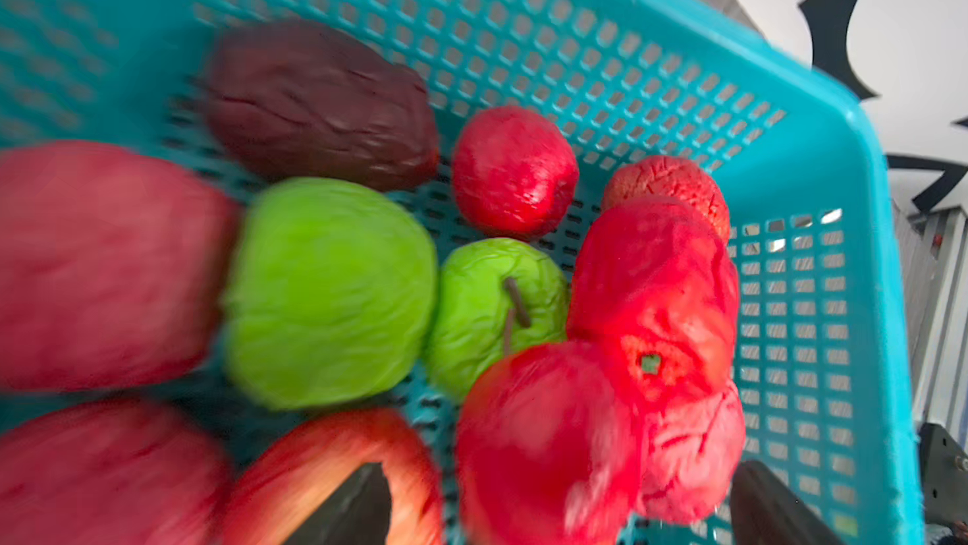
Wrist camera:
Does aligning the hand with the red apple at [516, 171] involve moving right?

no

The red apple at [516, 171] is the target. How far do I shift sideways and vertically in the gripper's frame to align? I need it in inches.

The gripper should go 0.5 inches to the left and 1.3 inches up.

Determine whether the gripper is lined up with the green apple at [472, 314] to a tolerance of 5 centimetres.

yes

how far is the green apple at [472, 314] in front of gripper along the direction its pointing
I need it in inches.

2.6 inches or so.

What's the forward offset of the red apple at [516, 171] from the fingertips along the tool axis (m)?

0.105 metres in the pointing direction.

